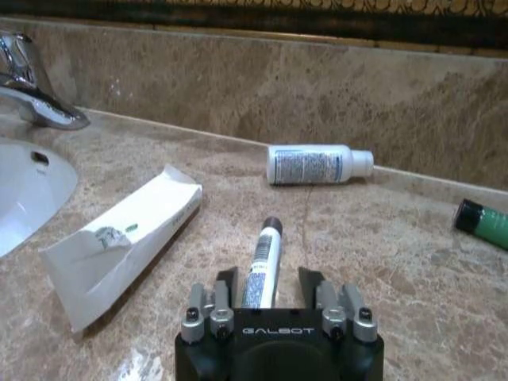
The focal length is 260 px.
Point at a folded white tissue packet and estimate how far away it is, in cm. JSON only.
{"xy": [119, 247], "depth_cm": 20.0}
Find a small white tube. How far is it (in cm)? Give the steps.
Position in the image: (267, 242)
Endpoints: (252, 261), (279, 265)
Span in pixels = sqrt((279 - 252)^2 + (265 - 261)^2) = 27 px
True span ≈ 2.3 cm
Distance from the camera = focal length * true span / span in pixels = 260 * 2.3 / 27 = 22.1 cm
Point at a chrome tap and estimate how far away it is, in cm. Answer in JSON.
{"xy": [32, 103], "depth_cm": 44.2}
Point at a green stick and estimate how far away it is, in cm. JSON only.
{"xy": [480, 218], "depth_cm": 26.8}
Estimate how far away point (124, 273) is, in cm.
20.2
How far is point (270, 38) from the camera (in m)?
0.38
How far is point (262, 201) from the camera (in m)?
0.32
